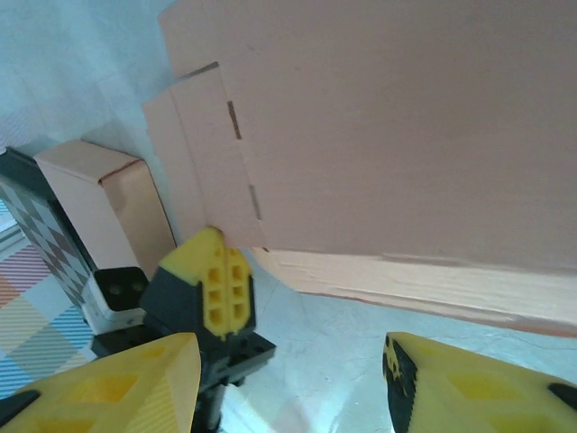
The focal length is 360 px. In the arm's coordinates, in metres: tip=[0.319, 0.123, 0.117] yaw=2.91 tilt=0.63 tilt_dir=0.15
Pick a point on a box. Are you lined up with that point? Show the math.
Box: at (105, 189)
Where the gripper would land if lowered straight down: (422, 166)
Error right in the picture ≈ -0.219 m
Error up in the picture ≈ -0.069 m
Picture right, in the arm's axes = (cos(yaw), sin(yaw)) = (cos(2.91), sin(2.91)) = (-0.973, 0.230)
Picture up, in the arm's axes = (-sin(yaw), cos(yaw)) = (-0.230, -0.973)
Move = error right × picture right + error up × picture up = -0.219 × (-0.973, 0.230) + (-0.069) × (-0.230, -0.973) = (0.229, 0.017) m
Target = tip + move = (0.319, 0.123) + (0.229, 0.017) = (0.548, 0.140) m
Length of the move = √(0.229² + 0.017²) = 0.230 m
Lined up (within 0.02 m)? 0.230 ≥ 0.02, so no
